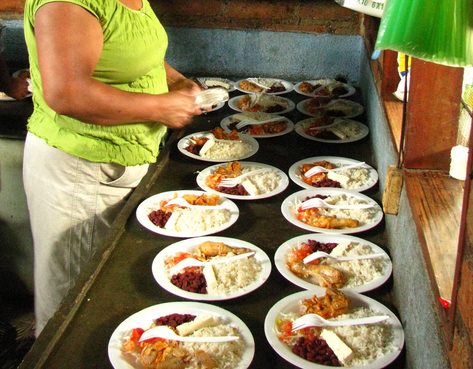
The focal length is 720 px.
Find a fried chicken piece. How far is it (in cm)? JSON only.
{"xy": [219, 249], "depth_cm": 139.0}
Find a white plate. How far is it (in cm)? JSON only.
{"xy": [191, 248], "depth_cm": 142.1}
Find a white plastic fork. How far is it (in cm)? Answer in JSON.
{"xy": [183, 339], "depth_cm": 116.5}
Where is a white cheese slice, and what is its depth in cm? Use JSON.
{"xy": [196, 324], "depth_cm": 118.8}
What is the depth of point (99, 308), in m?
1.269
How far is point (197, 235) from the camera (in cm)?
145.4
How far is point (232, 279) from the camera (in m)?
1.316
